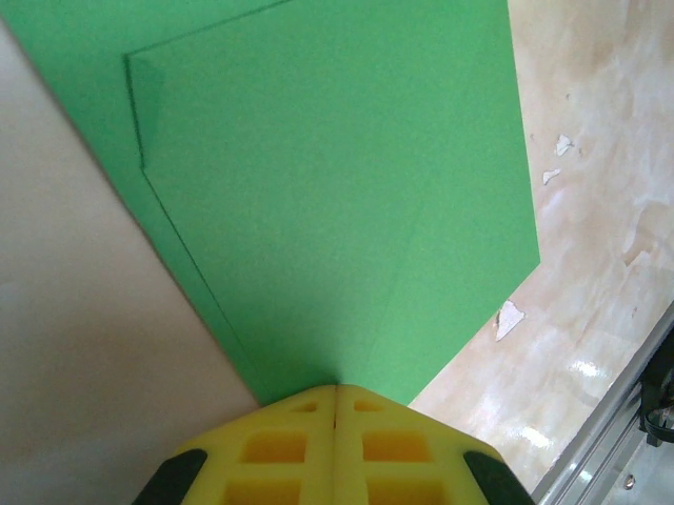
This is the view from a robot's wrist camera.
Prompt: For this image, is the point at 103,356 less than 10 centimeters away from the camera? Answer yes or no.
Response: yes

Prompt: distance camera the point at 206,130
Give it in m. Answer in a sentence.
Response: The point at 206,130 lies at roughly 0.064 meters from the camera.

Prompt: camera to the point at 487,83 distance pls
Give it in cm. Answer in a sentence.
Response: Measured from the camera, the point at 487,83 is 10.0 centimeters away.

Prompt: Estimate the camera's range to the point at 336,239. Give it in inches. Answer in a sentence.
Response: Relative to the camera, the point at 336,239 sits at a depth of 3.3 inches.

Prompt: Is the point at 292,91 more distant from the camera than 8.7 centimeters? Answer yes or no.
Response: no

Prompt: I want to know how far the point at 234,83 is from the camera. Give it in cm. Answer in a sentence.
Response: The point at 234,83 sits 6.4 centimeters from the camera.

